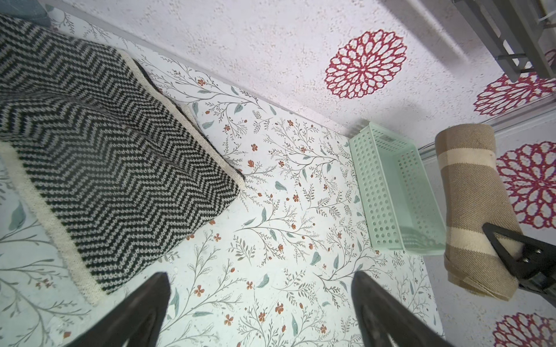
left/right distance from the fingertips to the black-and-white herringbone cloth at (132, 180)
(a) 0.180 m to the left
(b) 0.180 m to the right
a
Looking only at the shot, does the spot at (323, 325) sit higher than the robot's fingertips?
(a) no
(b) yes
a
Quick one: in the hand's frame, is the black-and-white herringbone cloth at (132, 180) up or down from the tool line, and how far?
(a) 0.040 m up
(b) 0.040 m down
b
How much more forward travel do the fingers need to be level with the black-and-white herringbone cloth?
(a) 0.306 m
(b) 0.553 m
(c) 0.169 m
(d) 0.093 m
c
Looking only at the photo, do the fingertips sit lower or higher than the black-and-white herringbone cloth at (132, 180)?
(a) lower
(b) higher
a
